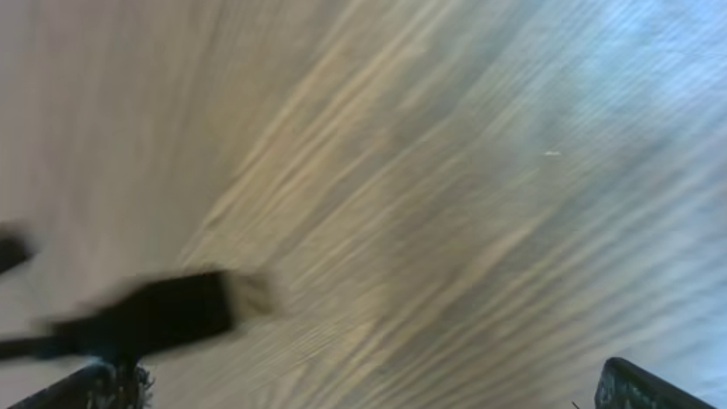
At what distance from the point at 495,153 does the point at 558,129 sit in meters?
0.034

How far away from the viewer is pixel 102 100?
50.9cm

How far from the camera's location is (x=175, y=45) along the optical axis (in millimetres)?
396

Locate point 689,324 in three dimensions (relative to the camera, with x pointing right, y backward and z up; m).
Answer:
(0.147, -0.197, -0.054)

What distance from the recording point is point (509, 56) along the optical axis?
220 mm

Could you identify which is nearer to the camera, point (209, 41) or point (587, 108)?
point (587, 108)

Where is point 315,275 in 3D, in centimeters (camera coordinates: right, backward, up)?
(-3.6, -35.2, -5.5)

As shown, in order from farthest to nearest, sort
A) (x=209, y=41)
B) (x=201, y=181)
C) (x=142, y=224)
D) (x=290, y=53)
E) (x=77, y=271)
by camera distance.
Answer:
(x=77, y=271)
(x=142, y=224)
(x=201, y=181)
(x=209, y=41)
(x=290, y=53)

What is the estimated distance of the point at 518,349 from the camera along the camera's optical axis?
256 millimetres

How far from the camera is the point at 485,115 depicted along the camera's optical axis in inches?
9.26

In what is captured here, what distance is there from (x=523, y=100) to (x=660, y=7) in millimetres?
65

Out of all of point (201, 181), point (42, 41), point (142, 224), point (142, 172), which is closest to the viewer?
point (201, 181)

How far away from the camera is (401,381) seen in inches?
12.70

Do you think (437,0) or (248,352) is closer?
(437,0)

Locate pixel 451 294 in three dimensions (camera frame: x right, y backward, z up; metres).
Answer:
(0.054, -0.276, -0.055)

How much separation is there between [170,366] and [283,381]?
0.769ft

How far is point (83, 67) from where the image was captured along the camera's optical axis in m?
0.521

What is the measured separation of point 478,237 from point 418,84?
0.092m

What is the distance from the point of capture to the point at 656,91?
0.608ft

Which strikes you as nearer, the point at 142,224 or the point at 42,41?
the point at 142,224

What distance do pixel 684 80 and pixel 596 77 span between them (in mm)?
33

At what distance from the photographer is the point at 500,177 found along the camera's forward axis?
0.780 ft

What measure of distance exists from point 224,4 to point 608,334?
0.333 metres
